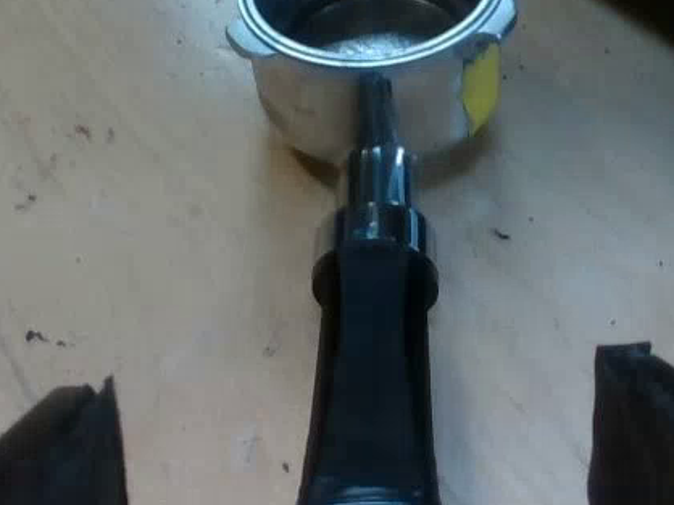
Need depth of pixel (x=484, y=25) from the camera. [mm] 205 mm
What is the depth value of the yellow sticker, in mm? 217 mm
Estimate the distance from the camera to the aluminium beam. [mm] I can't answer that: there isn't an aluminium beam in the photo.
